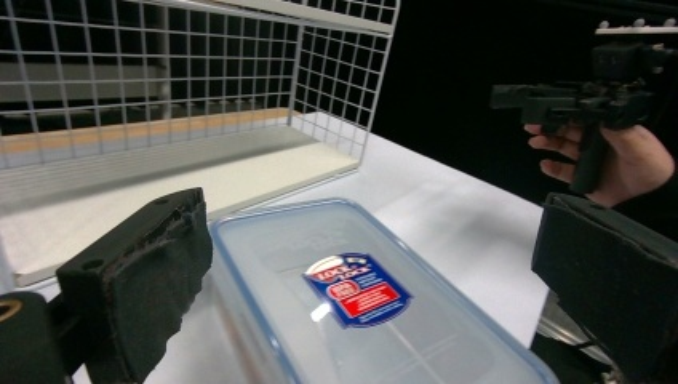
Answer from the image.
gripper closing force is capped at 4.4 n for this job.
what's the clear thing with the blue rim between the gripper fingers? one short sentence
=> it's a clear plastic food storage container.
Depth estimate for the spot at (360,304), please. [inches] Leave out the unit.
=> 7.5
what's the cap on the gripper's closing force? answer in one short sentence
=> the closing force is capped at 4.4 n.
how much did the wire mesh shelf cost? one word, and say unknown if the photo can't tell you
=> unknown
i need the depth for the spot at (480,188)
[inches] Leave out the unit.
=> 21.8
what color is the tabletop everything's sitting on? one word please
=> white
